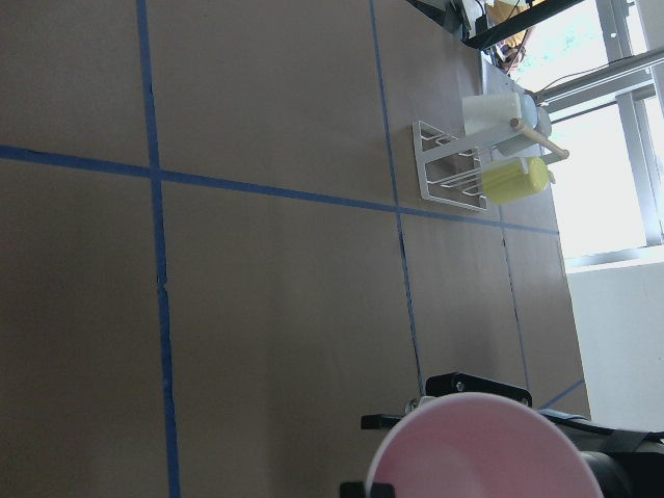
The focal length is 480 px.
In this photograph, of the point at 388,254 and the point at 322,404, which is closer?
the point at 322,404

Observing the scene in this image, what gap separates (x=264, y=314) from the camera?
506mm

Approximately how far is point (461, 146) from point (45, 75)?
22.43 inches

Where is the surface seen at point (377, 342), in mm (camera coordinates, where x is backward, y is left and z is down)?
(-642, -61, 125)

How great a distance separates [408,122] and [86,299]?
23.34 inches

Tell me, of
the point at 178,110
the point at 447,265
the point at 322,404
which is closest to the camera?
the point at 178,110

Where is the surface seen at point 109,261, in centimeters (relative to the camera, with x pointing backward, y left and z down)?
(-39.4, 18.1, 1.0)

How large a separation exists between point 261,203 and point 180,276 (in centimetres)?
13.1

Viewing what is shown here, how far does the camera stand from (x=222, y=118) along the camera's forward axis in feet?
1.669

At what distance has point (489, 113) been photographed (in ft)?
2.435

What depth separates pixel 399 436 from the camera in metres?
0.235

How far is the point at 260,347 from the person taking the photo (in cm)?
49.3

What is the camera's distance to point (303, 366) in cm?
53.5

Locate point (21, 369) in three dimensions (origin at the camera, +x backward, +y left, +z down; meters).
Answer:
(-0.334, 0.216, 0.084)

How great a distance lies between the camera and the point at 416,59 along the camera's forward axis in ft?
2.842

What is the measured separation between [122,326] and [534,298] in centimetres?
96.2

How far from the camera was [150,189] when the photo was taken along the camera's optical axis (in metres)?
0.432

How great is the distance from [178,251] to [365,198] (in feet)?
1.010

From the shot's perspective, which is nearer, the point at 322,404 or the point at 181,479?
the point at 181,479

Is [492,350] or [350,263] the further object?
[492,350]

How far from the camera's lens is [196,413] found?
42.8 centimetres

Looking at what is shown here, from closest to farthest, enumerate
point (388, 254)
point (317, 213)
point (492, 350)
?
point (317, 213) < point (388, 254) < point (492, 350)

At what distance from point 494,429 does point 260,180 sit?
1.212 ft
